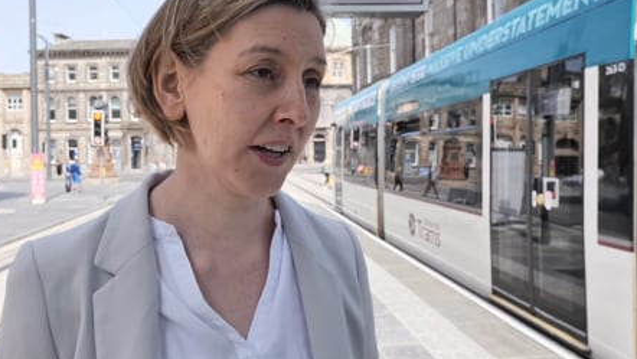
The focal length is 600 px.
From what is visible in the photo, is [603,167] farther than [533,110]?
No

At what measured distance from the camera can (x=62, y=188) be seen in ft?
110

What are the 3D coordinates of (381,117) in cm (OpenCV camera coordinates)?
(132, -132, 1274)

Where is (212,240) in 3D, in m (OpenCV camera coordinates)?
(-0.24, 0.13, 1.33)

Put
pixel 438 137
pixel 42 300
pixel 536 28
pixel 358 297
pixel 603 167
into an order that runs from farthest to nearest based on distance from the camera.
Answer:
pixel 438 137 → pixel 536 28 → pixel 603 167 → pixel 358 297 → pixel 42 300

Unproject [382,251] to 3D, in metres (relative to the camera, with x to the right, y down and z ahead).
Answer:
(1.20, 1.35, 11.47)

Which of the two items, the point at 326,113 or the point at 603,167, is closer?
the point at 603,167

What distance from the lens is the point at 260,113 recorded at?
3.78ft

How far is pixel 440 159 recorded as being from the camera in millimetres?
9130

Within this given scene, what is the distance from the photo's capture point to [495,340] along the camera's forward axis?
6.01 metres

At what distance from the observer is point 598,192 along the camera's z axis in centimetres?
500

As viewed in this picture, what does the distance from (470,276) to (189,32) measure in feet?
24.4

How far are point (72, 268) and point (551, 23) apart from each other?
18.4 feet

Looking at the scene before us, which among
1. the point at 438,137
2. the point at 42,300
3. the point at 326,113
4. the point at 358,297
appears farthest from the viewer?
the point at 326,113

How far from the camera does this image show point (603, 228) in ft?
16.2

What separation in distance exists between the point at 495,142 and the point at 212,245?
631cm

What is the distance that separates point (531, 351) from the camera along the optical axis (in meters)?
5.68

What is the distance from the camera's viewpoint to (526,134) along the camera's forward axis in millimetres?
6349

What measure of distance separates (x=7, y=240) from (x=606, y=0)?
12.3 m

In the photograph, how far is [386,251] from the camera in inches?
451

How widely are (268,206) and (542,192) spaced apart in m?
5.04

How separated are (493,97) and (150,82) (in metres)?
6.39

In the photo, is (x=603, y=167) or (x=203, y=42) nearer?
(x=203, y=42)
